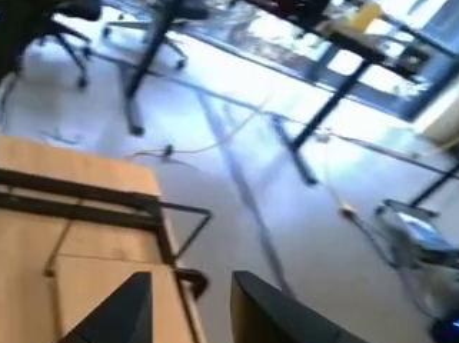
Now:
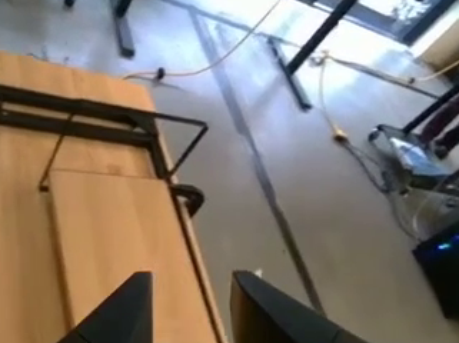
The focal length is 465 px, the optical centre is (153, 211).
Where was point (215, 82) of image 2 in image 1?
[222, 158]
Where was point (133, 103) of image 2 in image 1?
[140, 188]
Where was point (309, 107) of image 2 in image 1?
[315, 182]
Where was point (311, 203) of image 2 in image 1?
[320, 278]
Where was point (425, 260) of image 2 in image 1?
[442, 339]
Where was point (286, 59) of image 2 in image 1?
[291, 136]
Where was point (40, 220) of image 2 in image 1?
[44, 306]
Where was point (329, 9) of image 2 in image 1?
[331, 88]
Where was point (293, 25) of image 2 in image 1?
[297, 103]
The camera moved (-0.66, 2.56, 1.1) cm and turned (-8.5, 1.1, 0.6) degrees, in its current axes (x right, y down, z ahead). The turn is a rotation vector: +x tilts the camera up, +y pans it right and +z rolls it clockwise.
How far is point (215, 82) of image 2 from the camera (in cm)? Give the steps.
In image 1: (222, 158)
Lens distortion: small
Corrected for the turn = (222, 158) rotated by (8.5, -1.1, -0.6) degrees = (214, 86)
Shift in y = 86 - 82 = 4 px, too small to triangulate
Depth ≈ 298.4 cm
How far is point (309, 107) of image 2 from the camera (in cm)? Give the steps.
In image 1: (315, 182)
Lens distortion: small
Corrected for the turn = (315, 182) rotated by (8.5, -1.1, -0.6) degrees = (308, 110)
Shift in y = 110 - 107 = 3 px, too small to triangulate
Depth ≈ 340.3 cm
